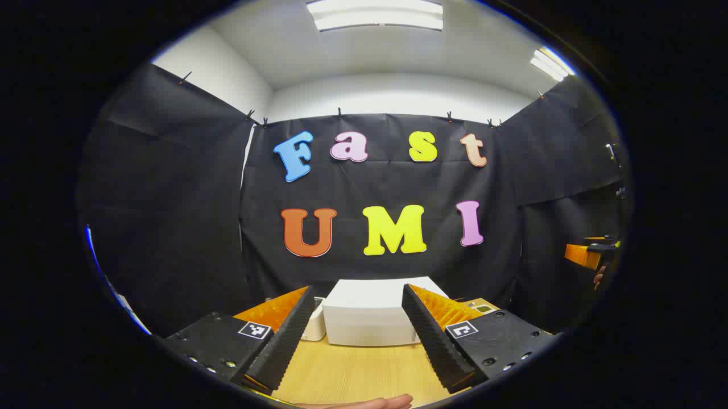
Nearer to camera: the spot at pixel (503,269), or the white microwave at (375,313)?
white microwave at (375,313)
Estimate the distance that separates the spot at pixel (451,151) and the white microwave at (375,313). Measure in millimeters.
1035
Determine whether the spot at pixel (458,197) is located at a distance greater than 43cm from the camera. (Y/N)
Y
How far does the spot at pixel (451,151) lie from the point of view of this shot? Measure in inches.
37.9
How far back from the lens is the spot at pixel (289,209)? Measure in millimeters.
918
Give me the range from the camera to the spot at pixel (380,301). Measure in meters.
0.479
